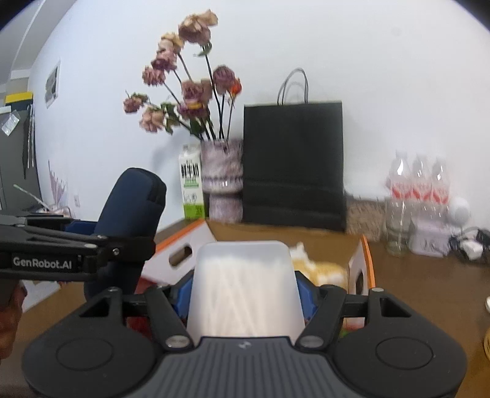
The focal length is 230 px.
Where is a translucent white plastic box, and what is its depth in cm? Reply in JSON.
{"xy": [245, 275], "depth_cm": 11.5}
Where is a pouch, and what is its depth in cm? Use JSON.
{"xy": [135, 199], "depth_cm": 15.8}
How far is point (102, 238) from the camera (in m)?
0.114
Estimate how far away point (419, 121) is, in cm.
42.9
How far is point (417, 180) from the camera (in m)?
0.452
